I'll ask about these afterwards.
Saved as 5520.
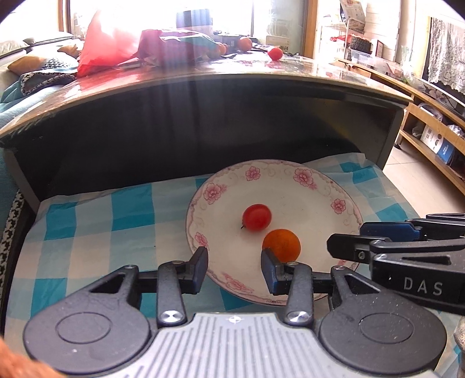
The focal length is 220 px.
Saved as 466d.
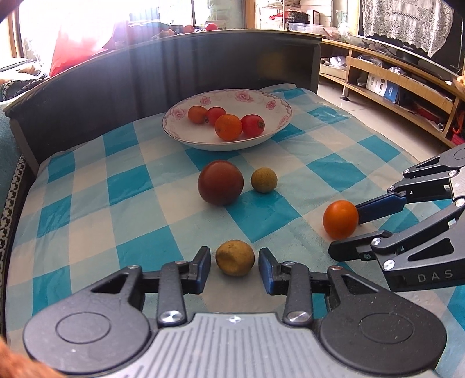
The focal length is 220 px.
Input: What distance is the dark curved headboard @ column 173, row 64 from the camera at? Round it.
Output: 0.29 m
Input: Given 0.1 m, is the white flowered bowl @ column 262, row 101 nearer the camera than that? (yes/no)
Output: No
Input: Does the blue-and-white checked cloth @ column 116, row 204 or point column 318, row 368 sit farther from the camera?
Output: The blue-and-white checked cloth @ column 116, row 204
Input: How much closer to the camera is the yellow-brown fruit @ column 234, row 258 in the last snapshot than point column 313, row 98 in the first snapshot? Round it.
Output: 0.09 m
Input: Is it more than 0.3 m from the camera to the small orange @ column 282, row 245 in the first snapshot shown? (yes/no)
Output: No
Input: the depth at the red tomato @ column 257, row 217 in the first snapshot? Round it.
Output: 0.22 m
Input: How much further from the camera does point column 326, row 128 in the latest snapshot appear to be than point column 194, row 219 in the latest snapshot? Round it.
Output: 0.10 m
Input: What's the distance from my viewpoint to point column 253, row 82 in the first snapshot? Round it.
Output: 0.20 m
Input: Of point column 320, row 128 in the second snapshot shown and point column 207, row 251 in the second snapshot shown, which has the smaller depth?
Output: Point column 207, row 251 in the second snapshot shown
